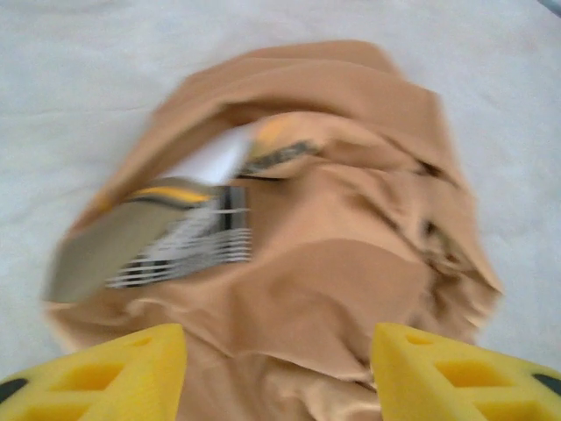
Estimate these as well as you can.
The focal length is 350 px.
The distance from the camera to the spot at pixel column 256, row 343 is 19.3 cm.
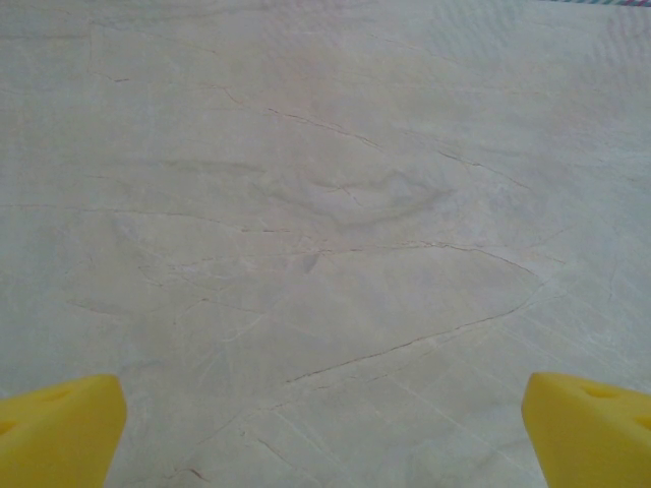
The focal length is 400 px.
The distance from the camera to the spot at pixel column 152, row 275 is 16.7 cm.
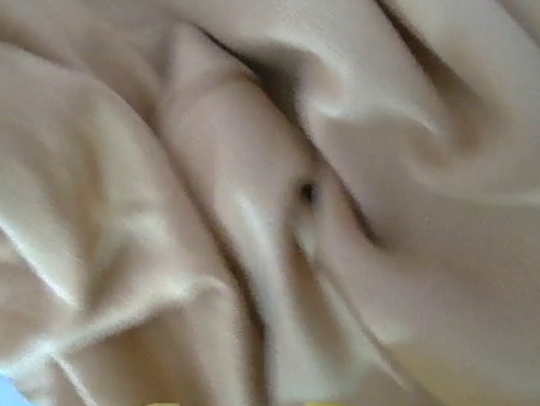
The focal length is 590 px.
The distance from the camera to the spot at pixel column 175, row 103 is 10.9 cm.
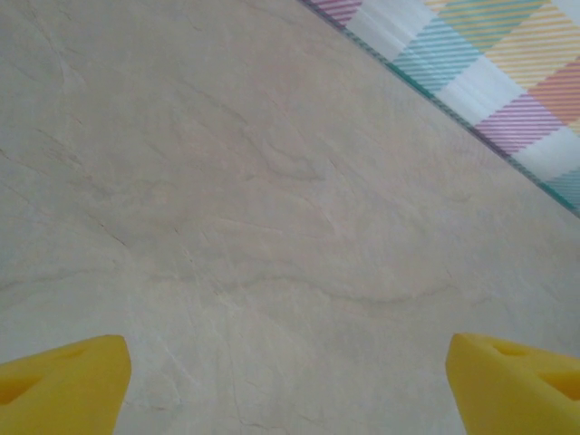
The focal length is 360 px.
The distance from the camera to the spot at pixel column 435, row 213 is 44.0 cm.
